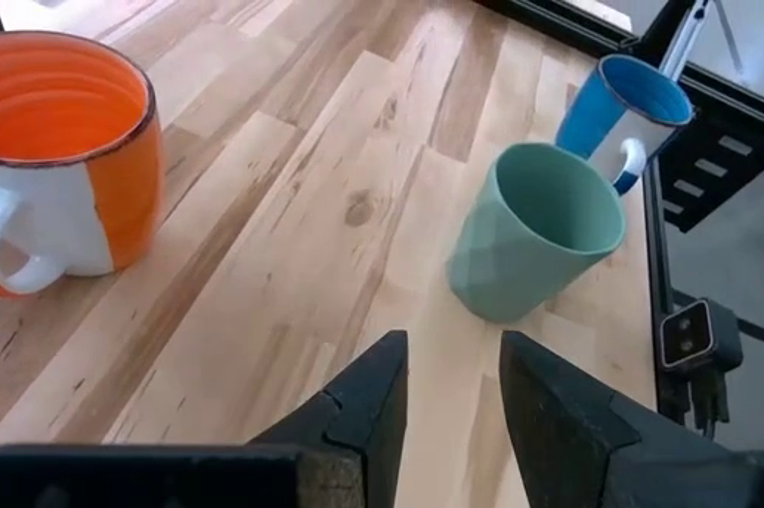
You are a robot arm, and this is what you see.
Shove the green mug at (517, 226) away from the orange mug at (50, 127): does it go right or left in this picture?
Right

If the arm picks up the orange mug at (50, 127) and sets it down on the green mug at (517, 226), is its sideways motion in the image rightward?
Yes

